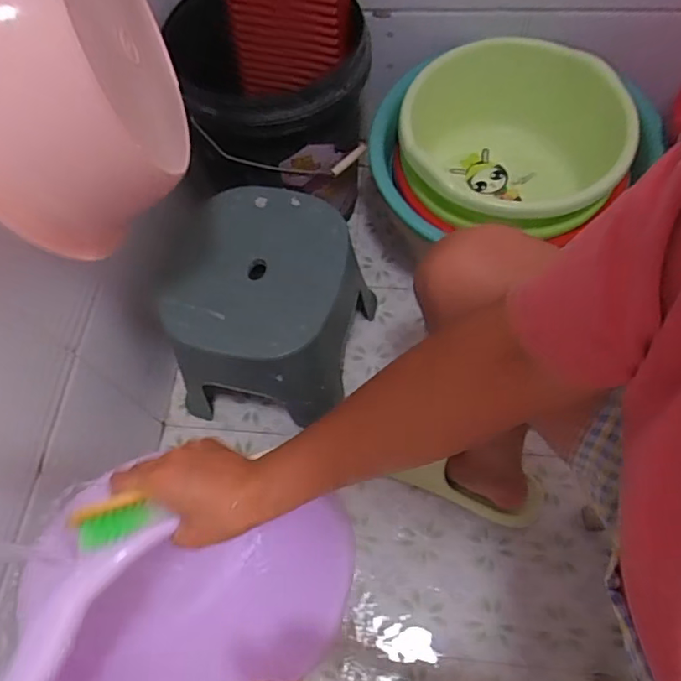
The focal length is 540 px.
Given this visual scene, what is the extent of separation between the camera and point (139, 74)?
19.03 inches

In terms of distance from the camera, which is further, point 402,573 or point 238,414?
point 238,414

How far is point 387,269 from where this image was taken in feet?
3.487

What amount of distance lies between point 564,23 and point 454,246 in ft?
2.209

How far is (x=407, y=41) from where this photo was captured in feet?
3.283

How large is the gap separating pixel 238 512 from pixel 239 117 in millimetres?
597

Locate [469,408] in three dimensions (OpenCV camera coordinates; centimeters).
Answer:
(8.6, 4.5, 36.1)

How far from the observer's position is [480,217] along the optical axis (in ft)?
2.605

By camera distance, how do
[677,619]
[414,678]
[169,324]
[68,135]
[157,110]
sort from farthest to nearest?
[414,678] → [169,324] → [157,110] → [68,135] → [677,619]

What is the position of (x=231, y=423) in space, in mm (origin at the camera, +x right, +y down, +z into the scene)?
(-193, 146, 950)

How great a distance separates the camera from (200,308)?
71.3cm

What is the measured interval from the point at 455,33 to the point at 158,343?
76.8 centimetres

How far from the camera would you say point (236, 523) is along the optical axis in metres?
0.400

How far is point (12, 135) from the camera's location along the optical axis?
374 millimetres

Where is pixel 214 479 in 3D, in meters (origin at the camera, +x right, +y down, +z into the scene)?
(-0.093, 0.103, 0.398)

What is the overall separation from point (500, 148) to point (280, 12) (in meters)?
0.442

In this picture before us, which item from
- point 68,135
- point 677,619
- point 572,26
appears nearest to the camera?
point 677,619

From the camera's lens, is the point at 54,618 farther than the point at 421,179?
No

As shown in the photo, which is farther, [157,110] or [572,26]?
[572,26]

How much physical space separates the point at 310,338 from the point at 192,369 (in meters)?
0.173

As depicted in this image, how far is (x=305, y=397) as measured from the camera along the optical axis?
2.590ft

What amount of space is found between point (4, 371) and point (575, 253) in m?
0.550

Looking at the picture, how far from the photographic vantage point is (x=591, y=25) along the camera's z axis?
91.9 cm
